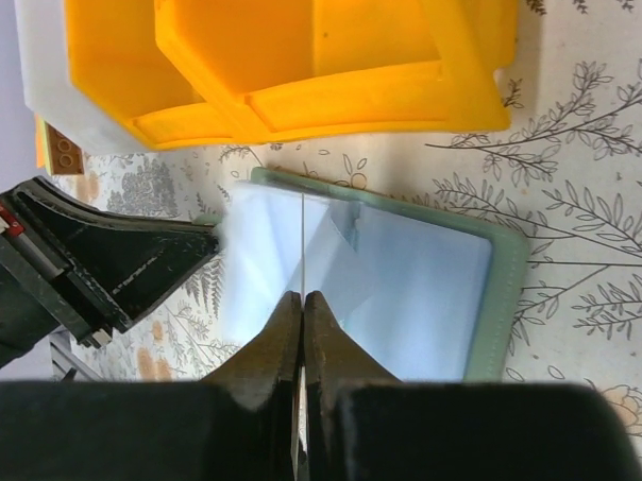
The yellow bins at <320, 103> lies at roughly 18 cm from the camera.
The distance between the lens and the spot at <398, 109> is 16 cm.
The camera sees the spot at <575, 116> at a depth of 16 cm.
